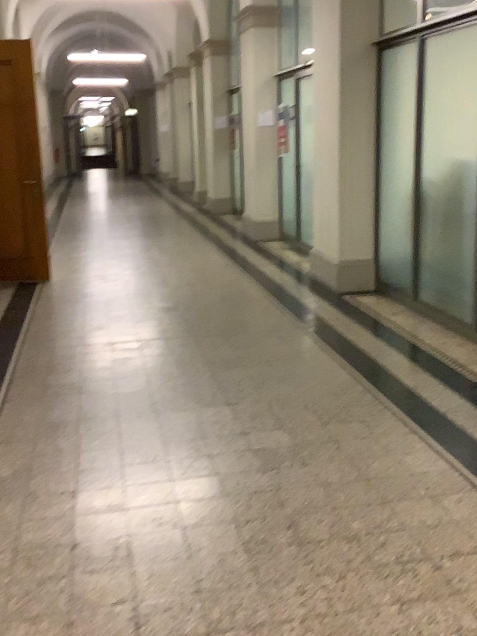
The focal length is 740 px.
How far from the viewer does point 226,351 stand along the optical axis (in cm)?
489

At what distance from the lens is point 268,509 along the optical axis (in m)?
2.99

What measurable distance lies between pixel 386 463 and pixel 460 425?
1.88 feet

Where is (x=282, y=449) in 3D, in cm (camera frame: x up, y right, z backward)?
(-61, 21, -351)

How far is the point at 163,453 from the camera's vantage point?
3.48 metres

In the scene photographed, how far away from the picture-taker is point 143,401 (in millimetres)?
4116

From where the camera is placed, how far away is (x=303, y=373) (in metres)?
4.53

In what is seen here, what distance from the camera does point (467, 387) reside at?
4237 mm

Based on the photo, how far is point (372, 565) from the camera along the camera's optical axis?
2.60 meters

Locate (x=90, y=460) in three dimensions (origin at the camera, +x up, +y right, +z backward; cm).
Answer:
(-64, -67, -343)

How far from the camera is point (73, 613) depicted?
2.38 metres

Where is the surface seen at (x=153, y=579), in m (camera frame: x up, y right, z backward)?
(-0.86, -0.28, -2.55)

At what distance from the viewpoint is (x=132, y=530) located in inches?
112
